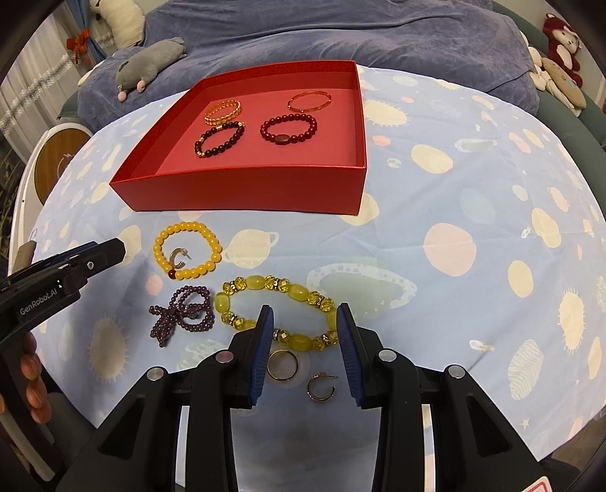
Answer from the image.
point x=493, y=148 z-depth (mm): 202
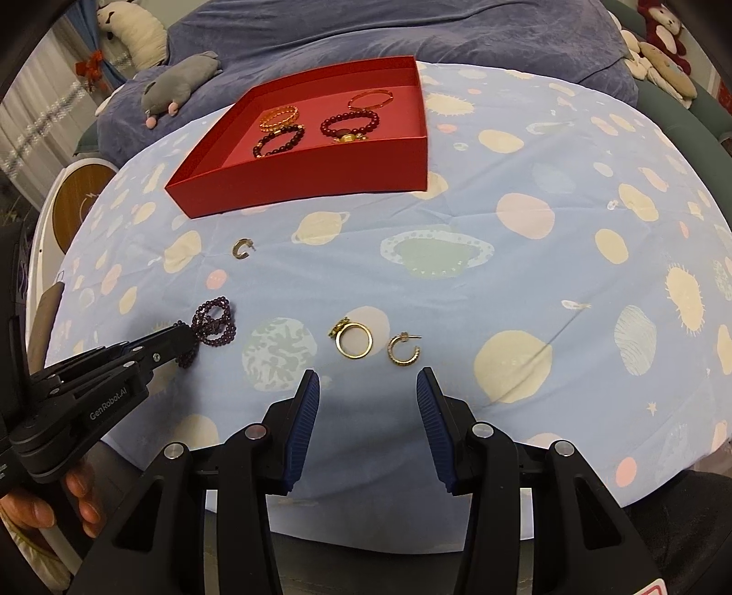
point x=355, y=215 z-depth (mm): 202
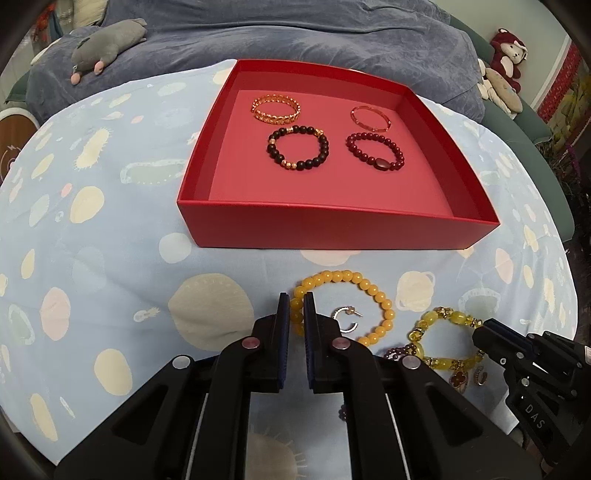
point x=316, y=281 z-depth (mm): 144
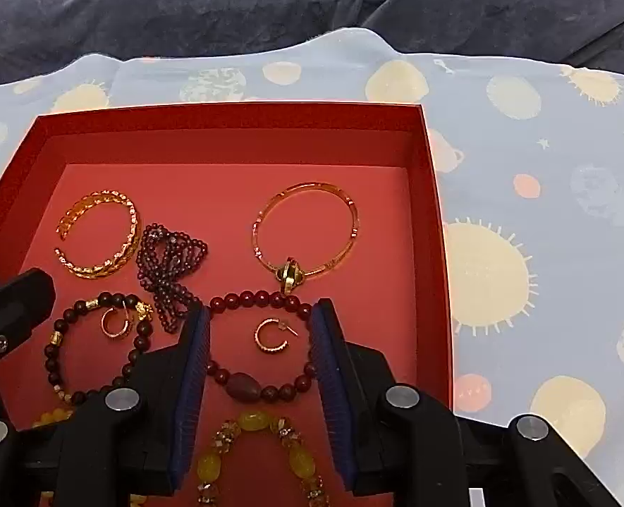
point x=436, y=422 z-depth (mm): 75
